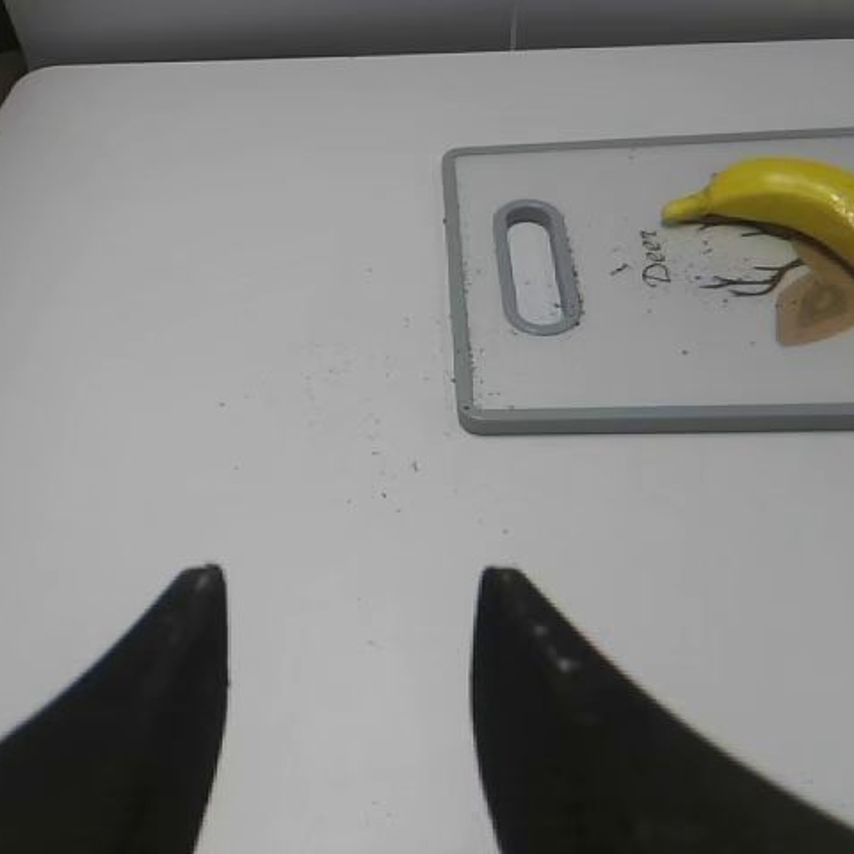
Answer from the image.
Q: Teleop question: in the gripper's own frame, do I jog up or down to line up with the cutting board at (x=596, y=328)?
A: down
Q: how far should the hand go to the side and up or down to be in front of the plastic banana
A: 24.6 cm to the right, 1.0 cm up
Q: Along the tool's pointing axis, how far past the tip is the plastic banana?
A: ~36.4 cm
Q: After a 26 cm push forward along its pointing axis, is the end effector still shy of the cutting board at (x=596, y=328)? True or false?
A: true
